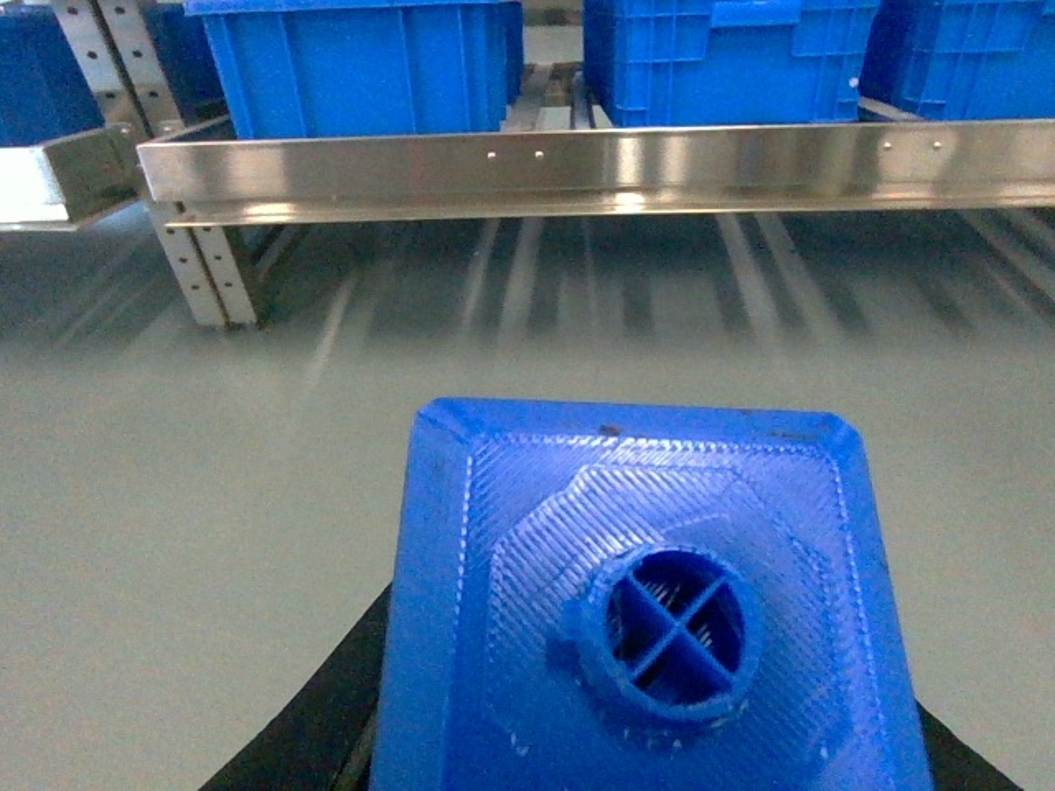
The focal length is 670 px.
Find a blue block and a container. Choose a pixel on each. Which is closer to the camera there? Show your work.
Blue block: pixel (643, 597), depth ≈ 6.2 cm
Container: pixel (947, 58), depth ≈ 78.5 cm
Comparison: 6.2 < 78.5
Closer: blue block
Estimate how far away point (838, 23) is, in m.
0.785
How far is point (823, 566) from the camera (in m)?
0.064
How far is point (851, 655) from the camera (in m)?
0.062
